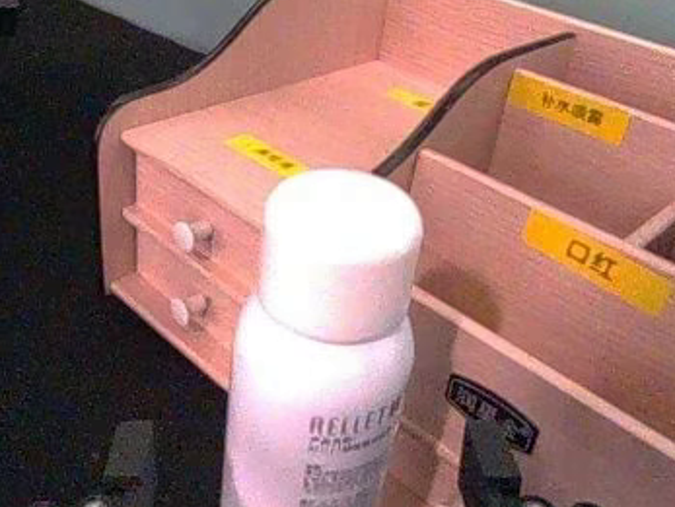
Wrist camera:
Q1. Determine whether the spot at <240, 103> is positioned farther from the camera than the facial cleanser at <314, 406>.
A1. yes

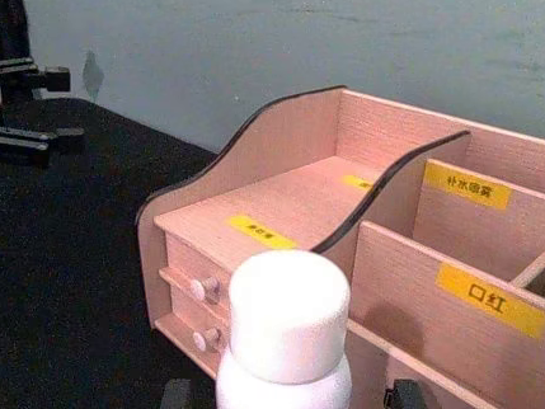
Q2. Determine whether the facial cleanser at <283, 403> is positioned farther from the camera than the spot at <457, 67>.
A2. no

